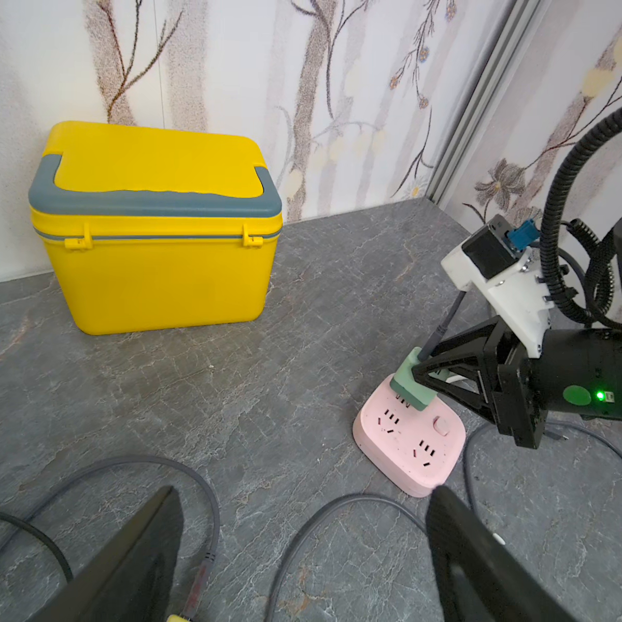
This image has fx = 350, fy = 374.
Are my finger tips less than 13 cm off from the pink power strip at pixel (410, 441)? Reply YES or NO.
NO

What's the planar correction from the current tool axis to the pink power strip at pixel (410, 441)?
11.0 cm to the right; 17.8 cm down

